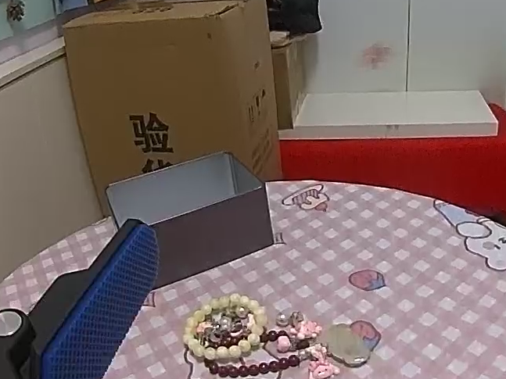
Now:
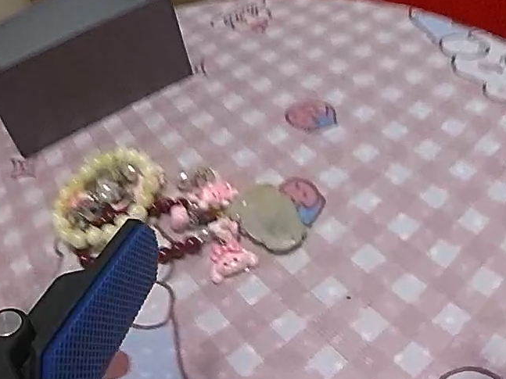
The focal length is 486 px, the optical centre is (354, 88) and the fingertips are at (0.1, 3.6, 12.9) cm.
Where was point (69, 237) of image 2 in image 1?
[202, 353]
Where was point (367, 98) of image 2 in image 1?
[405, 268]
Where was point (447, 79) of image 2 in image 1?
[461, 255]
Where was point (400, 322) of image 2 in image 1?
out of view
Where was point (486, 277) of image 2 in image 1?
out of view
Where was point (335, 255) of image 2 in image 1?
[388, 368]
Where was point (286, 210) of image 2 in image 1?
[356, 340]
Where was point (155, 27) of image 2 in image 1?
[252, 208]
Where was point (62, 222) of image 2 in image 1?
[194, 343]
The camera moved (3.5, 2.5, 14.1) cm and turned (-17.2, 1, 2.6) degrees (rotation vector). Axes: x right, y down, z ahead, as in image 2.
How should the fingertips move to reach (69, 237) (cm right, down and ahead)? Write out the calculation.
Same point in image 1: (202, 353)
Lens distortion: too large to triangulate
Depth by eye: about 21.5 cm
Right of the camera: about -15.0 cm
Down from the camera: about 7.9 cm
Offset = (right, down, depth) - fingertips = (-15.0, 7.9, 21.5) - (0.1, 3.6, 12.9) = (-15.1, 4.3, 8.6) cm
Between the fingers? no
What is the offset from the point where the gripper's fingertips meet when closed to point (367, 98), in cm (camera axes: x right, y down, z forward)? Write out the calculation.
Same point in image 1: (405, 268)
Lens distortion: too large to triangulate
Depth by eye: about 30.8 cm
Right of the camera = (x - centre x) * depth / focal length = (367 - 354) * 30.8 / 486 = 0.8 cm
Down from the camera = (y - centre y) * depth / focal length = (98 - 88) * 30.8 / 486 = 0.6 cm
Offset = (right, down, depth) - fingertips = (0.8, 0.6, 30.8) - (0.1, 3.6, 12.9) = (0.7, -3.0, 17.9) cm
Between the fingers? no
